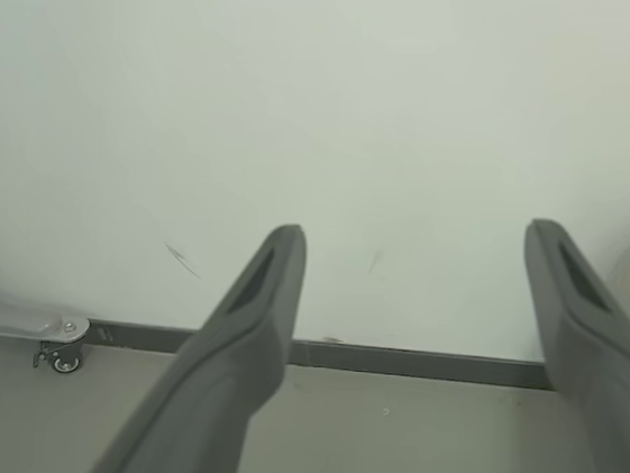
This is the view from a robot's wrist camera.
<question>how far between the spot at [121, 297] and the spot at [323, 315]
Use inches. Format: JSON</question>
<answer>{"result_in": 11}</answer>
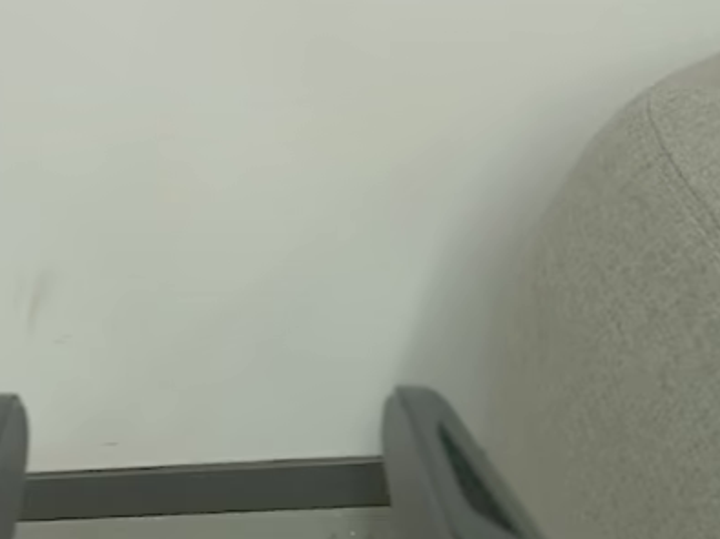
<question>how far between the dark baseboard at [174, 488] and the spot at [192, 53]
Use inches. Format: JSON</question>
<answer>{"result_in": 12}</answer>
